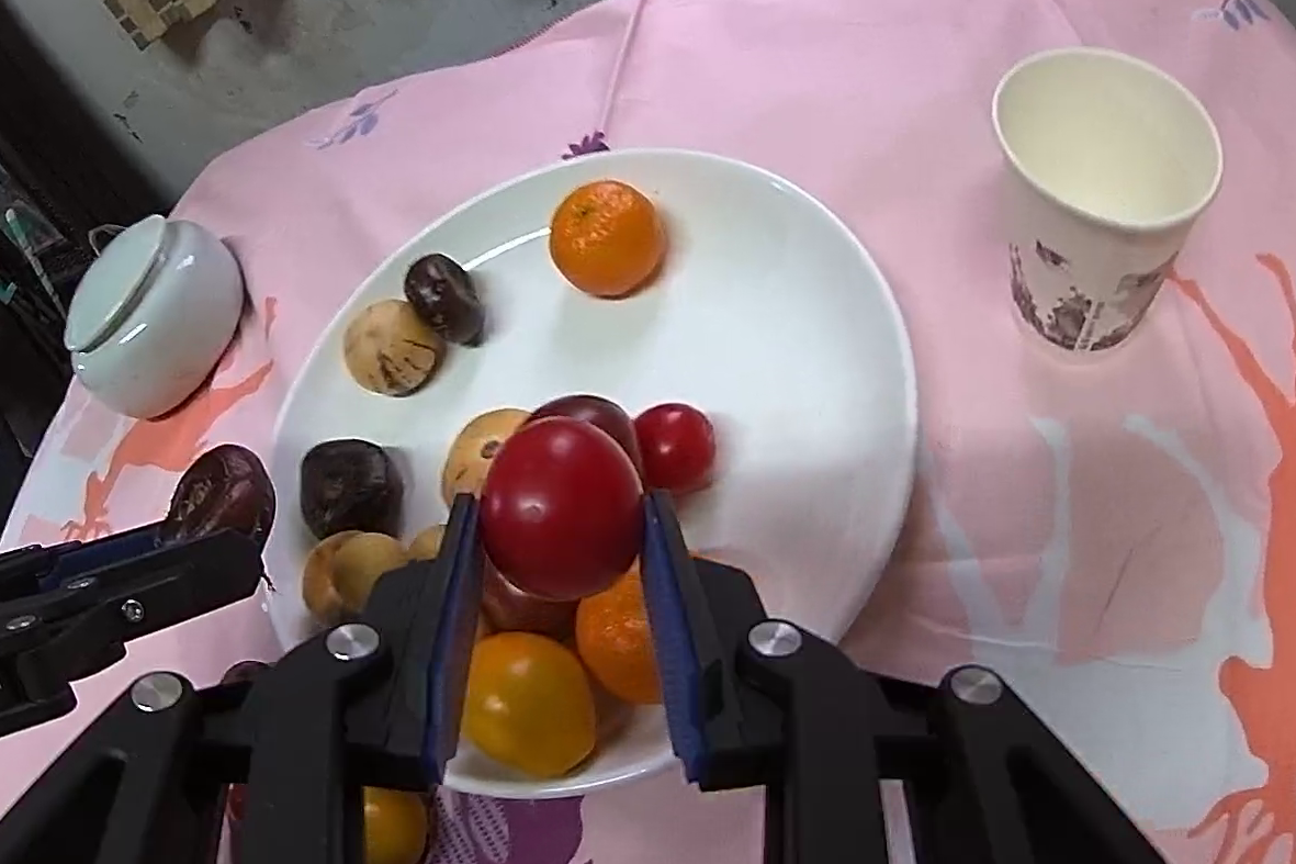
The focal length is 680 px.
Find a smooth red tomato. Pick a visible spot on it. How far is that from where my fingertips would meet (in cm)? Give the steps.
Where the fingertips would meet: pixel (573, 529), depth ≈ 12.9 cm
Smooth red tomato: pixel (562, 511), depth ≈ 10.9 cm
Forward = object depth - fingertip depth = 10.9 - 12.9 = -2.0 cm
Right of the fingertips ≈ -0.2 cm
Down from the fingertips ≈ -0.9 cm
Distance = sqrt(forward^2 + right^2 + down^2) = sqrt((-2.0)^2 + (-0.2)^2 + (-0.9)^2) = 2.2 cm
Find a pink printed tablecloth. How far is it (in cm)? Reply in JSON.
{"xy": [1070, 505], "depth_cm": 15.8}
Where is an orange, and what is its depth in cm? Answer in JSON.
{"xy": [615, 637], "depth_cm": 16.5}
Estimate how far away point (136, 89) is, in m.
1.097
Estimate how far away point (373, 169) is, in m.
0.415
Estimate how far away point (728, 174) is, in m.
0.258
